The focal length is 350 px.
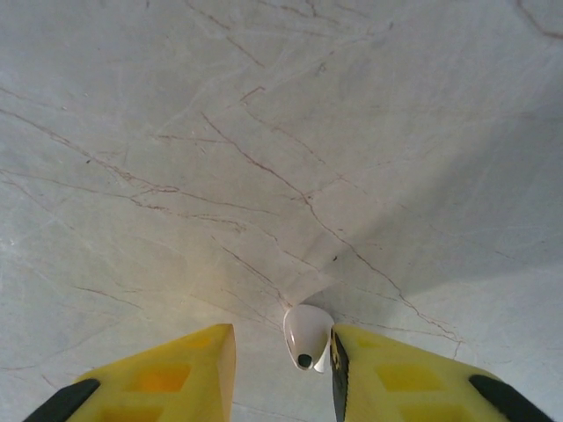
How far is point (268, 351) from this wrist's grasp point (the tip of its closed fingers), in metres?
0.021

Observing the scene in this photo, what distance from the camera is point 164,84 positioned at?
6.3cm

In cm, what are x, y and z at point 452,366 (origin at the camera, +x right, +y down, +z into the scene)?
(3.4, 3.0, 6.6)

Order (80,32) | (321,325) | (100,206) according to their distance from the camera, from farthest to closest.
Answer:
1. (321,325)
2. (100,206)
3. (80,32)

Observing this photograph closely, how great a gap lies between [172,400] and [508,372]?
4.83 inches

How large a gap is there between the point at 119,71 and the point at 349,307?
0.268ft

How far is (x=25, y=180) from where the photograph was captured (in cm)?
7.3

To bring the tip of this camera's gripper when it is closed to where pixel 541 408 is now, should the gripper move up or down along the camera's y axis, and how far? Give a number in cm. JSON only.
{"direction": "down", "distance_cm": 4.4}

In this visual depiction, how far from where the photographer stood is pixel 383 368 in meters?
0.069

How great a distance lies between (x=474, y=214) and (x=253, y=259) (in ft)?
0.179

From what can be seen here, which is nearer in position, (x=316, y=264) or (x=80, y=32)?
(x=80, y=32)

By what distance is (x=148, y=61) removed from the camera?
6.1cm

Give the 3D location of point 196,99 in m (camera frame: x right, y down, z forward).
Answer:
(-0.015, -0.021, 0.065)

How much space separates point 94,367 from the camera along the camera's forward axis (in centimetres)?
11.4

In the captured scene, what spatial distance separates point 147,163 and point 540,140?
8.2 centimetres

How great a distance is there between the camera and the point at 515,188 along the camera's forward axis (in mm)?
78

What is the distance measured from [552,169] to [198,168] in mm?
77

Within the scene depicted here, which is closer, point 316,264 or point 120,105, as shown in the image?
point 120,105

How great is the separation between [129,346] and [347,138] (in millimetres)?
92

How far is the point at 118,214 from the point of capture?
0.079m

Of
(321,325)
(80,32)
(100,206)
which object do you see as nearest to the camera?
(80,32)

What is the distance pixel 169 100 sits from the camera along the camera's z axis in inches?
2.55

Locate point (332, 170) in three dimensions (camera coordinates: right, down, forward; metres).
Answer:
(0.012, -0.009, 0.074)

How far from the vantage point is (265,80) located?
0.063 meters

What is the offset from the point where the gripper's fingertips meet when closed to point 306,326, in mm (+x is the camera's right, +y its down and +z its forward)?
(7, -3, 4)

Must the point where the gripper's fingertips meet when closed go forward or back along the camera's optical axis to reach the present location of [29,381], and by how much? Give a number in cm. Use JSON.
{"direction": "forward", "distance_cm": 2.6}
